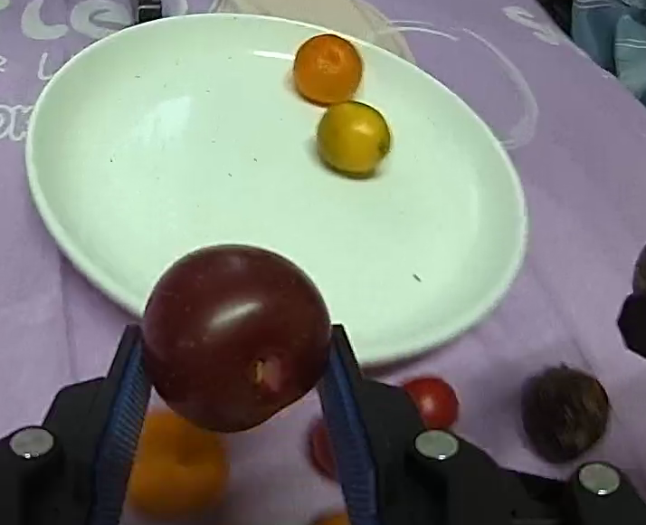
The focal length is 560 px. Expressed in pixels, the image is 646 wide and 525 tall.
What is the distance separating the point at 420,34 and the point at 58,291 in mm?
344

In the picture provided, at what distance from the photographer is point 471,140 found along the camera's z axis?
1.059 feet

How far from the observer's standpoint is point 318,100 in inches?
13.16

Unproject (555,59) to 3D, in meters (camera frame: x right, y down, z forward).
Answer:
(0.224, -0.180, 0.464)

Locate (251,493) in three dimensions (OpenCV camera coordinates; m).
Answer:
(-0.023, 0.084, 0.188)

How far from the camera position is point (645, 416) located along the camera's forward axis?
0.25 meters

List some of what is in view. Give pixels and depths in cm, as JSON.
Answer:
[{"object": "white oval plate", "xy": [159, 157], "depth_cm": 27.5}, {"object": "dark red plum", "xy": [236, 338], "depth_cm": 9.7}, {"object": "yellow citrus", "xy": [354, 139], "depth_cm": 28.1}]

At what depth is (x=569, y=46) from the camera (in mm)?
499

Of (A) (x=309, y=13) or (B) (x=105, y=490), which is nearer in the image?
(B) (x=105, y=490)

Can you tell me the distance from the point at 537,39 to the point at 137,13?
367 mm

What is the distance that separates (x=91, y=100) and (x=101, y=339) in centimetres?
13.8

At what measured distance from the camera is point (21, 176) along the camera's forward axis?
0.795ft

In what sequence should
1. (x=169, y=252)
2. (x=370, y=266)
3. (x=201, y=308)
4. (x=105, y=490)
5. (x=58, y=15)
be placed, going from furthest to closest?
(x=58, y=15), (x=370, y=266), (x=169, y=252), (x=201, y=308), (x=105, y=490)

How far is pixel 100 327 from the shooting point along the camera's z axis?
21.0cm

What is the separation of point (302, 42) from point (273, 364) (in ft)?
0.99

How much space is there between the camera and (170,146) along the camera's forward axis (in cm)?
28.3

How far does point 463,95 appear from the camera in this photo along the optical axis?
38.3 cm

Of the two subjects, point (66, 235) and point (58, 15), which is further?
point (58, 15)
